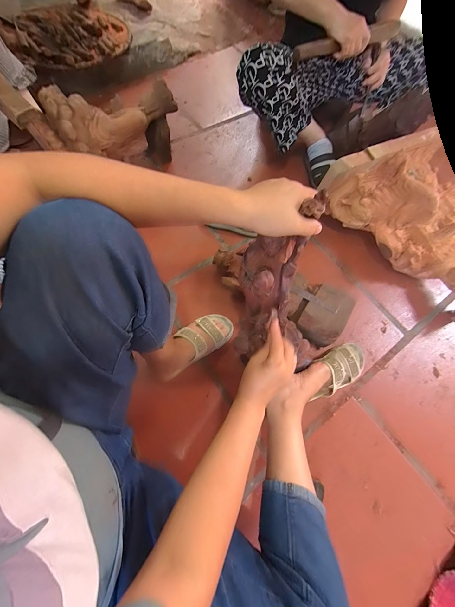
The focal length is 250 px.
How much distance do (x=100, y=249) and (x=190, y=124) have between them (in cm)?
101.2

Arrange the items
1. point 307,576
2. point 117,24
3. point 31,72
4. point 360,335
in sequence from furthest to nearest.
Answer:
point 117,24 → point 31,72 → point 360,335 → point 307,576

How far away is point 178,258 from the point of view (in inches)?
28.38

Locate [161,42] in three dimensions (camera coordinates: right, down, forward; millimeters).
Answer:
(-275, -1080, 1028)

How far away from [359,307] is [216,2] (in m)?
1.760

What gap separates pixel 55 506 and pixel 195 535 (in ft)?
0.486

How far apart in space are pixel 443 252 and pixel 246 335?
2.022ft

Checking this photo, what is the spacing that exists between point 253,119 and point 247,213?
0.973 m

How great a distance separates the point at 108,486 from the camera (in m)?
0.309

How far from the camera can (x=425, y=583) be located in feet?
1.600

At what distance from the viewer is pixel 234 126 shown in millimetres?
986

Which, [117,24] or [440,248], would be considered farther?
[117,24]

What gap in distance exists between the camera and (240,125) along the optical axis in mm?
991

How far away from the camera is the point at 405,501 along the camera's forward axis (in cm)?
54.3

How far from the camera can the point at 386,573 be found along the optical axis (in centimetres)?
49.3

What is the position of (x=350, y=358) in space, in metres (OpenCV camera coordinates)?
(0.302, 0.134, 0.610)

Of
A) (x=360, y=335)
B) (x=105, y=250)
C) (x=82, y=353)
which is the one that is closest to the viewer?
(x=105, y=250)

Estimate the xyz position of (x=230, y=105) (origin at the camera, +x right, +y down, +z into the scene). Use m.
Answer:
(0.012, -0.812, 1.022)

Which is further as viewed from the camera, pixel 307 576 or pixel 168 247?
pixel 168 247

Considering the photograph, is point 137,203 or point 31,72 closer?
point 137,203

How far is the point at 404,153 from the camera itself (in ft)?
2.162

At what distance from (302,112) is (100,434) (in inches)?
36.79

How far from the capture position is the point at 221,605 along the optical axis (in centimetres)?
30.9
